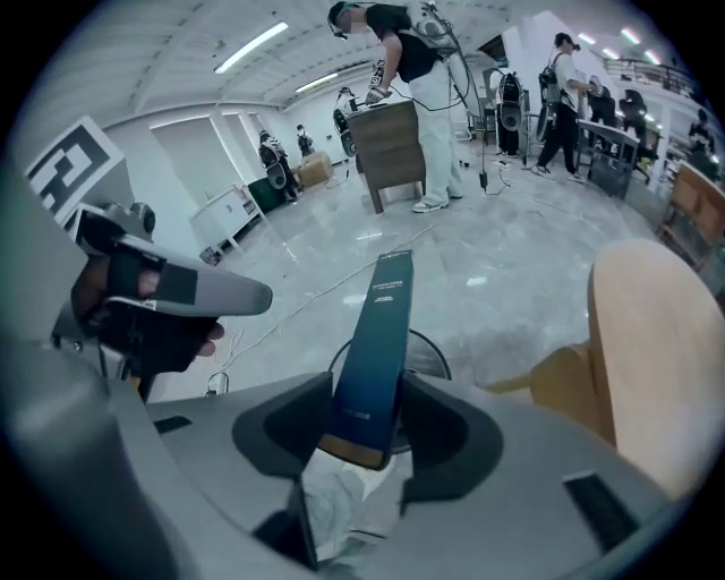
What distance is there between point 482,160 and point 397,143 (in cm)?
186.7

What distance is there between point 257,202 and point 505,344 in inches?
149.37

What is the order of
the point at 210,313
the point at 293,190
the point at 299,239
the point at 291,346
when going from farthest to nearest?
the point at 293,190
the point at 299,239
the point at 291,346
the point at 210,313

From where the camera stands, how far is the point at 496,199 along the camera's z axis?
3.358 feet

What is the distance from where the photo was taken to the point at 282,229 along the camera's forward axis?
6.119 feet

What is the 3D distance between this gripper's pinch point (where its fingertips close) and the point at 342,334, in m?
0.597

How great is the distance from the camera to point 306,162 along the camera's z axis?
2.923 meters

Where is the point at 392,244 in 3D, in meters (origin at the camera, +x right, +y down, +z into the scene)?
(0.152, -0.274, 0.987)

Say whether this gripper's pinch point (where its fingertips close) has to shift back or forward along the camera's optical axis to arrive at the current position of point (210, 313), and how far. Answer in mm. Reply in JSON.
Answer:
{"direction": "back", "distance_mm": 26}

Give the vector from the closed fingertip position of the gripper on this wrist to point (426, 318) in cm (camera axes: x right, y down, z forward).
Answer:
(23.1, 5.4, 51.2)

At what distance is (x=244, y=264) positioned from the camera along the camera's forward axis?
1571mm

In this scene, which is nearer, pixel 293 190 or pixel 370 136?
pixel 370 136

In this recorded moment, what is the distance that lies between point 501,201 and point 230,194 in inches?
134.84

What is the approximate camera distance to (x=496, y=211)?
3.053ft

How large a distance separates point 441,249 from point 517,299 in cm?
43.5

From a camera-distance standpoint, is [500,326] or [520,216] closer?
[500,326]

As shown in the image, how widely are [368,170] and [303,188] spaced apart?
8.973 ft

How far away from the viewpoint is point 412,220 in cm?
110.7

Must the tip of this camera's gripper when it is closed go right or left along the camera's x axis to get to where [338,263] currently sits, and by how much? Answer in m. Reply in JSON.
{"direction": "left", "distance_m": 0.167}

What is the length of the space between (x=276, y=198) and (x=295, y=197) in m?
0.392

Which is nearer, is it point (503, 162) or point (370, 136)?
point (370, 136)

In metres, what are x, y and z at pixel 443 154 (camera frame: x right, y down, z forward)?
(0.480, -0.852, 0.854)

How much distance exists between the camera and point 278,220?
224.6cm

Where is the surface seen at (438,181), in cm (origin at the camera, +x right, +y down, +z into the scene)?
(48.0, -72.5, 98.0)

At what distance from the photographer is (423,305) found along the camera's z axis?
660 millimetres

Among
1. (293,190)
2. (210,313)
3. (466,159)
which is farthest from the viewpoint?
(293,190)

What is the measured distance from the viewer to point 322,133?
373.3 centimetres
